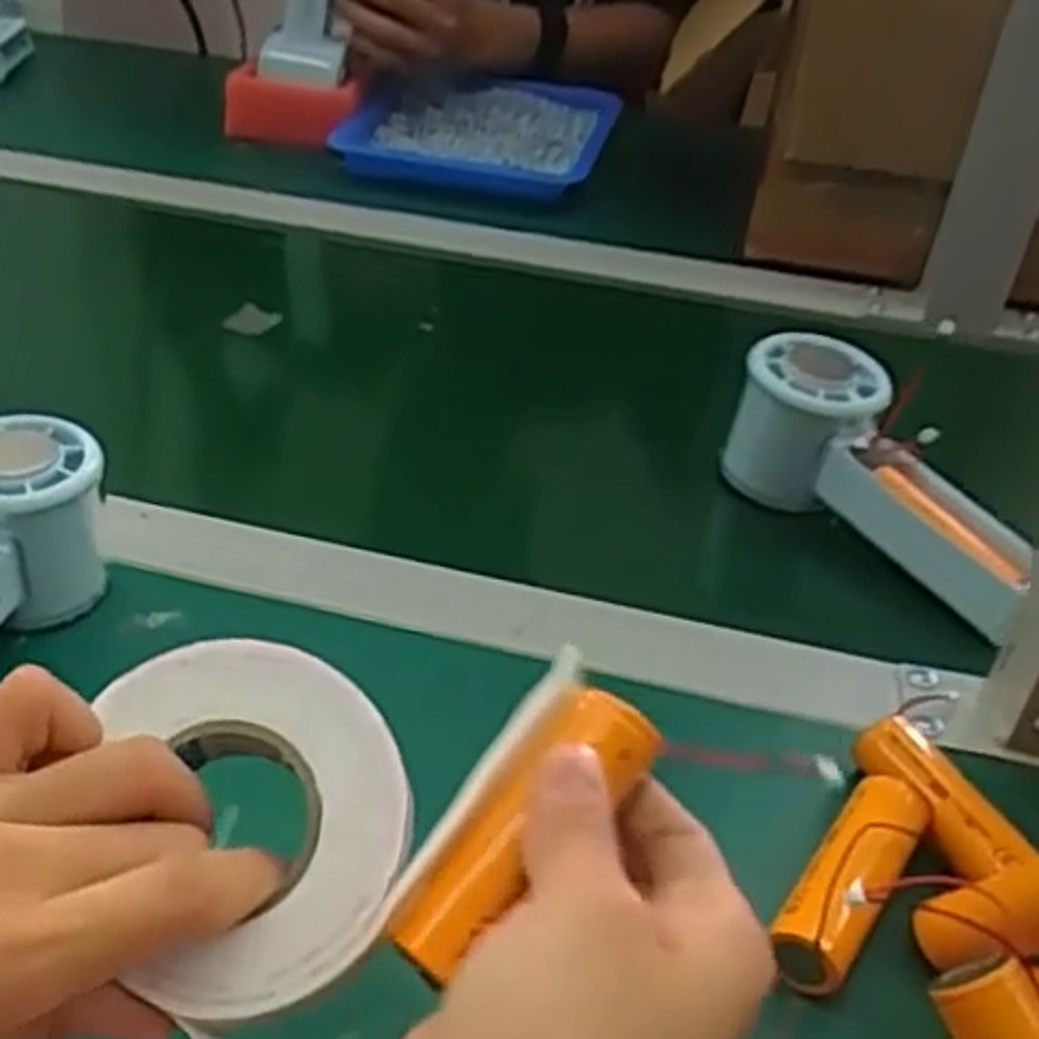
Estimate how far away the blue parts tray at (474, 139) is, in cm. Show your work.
Edges: (346, 118), (602, 148)
True size ~ 18.3 cm
Apparent size = sqrt((602 - 346)**2 + (148 - 118)**2) = 258 px
Focal length ~ 1230 px
Distance = focal length * true size / apparent size = 1230 * 18.3 / 258 = 87.2 cm
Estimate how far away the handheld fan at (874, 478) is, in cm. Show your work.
Edges: (742, 383), (1032, 558)
True size ~ 14.1 cm
Apparent size = sqrt((1032 - 742)**2 + (558 - 383)**2) = 339 px
Distance = focal length * true size / apparent size = 1230 * 14.1 / 339 = 51.2 cm
